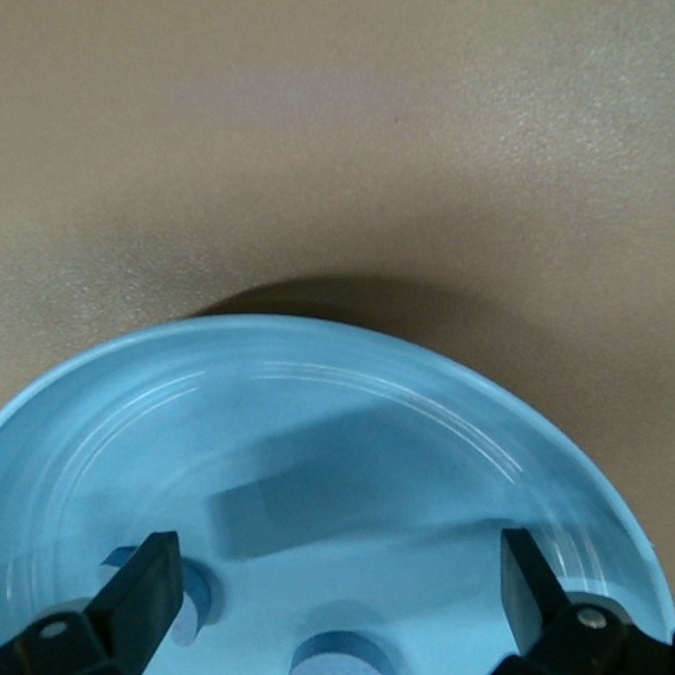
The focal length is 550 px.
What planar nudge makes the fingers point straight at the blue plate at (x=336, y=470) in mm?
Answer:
left by 1 / up by 25
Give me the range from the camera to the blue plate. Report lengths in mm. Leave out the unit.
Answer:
150
